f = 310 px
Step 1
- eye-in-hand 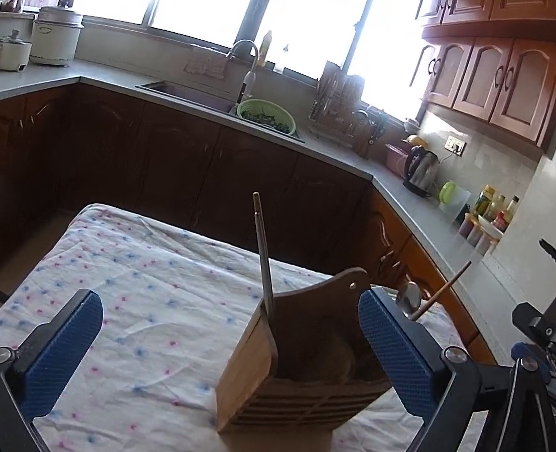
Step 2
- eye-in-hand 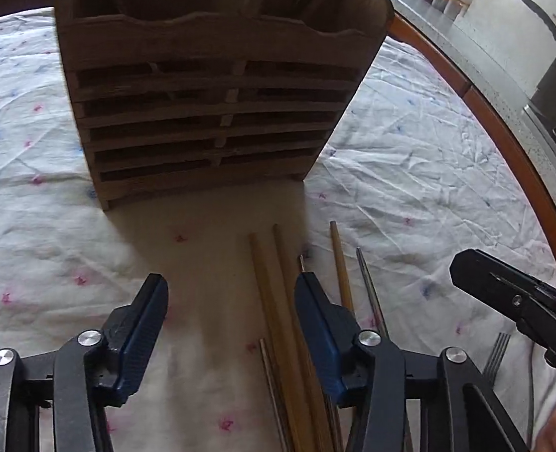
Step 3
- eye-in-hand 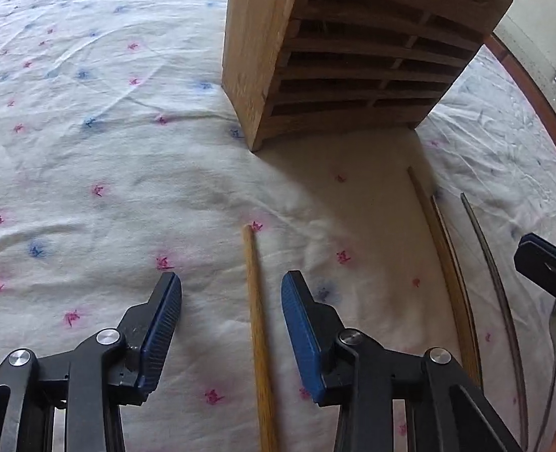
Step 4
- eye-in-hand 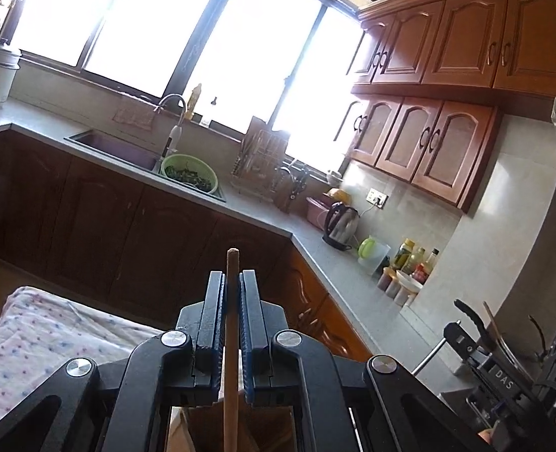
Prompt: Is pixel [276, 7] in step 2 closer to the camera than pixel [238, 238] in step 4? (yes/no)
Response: Yes.

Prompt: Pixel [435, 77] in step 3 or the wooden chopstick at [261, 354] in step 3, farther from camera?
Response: pixel [435, 77] in step 3

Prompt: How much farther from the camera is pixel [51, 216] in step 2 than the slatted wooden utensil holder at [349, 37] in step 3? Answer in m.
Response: 0.036

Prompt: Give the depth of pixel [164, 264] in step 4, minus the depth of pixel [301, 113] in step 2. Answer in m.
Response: 1.206

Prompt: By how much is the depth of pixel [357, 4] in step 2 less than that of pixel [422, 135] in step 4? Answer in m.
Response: 1.123

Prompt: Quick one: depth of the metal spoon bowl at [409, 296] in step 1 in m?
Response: 0.283

